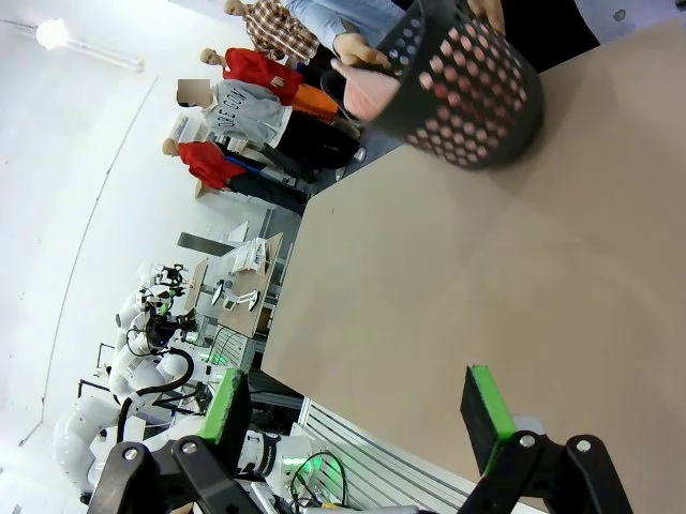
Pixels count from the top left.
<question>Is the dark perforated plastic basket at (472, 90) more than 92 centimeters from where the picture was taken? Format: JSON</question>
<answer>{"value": false}</answer>
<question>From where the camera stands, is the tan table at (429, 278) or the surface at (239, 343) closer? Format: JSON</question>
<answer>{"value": "tan table at (429, 278)"}</answer>
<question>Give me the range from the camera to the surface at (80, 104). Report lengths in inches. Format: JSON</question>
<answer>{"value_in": 115.5}</answer>
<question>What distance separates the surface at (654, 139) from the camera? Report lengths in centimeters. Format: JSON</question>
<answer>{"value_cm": 31.7}</answer>
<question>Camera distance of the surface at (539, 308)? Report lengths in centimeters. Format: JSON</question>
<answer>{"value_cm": 41.1}</answer>
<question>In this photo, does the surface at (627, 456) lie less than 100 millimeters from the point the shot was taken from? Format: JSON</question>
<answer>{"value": false}</answer>
